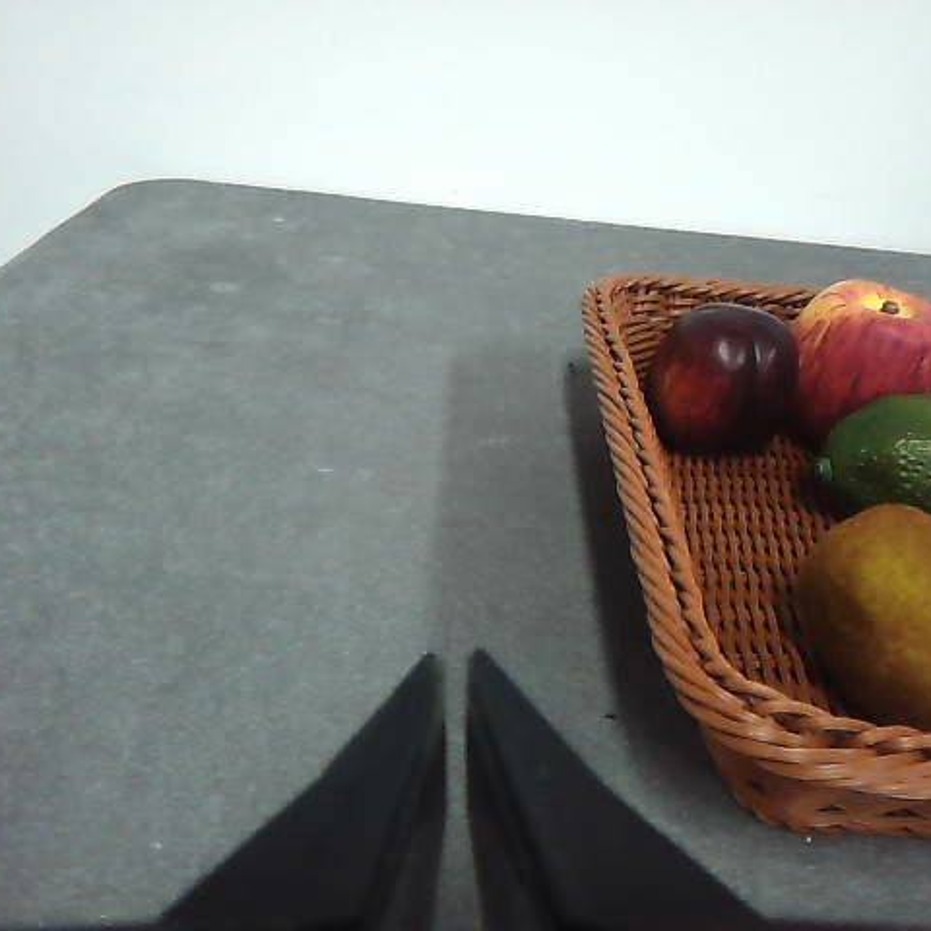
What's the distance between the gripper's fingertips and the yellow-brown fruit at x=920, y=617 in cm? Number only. 18.0
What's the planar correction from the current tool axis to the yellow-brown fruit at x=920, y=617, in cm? 12.9 to the right / 5.6 down
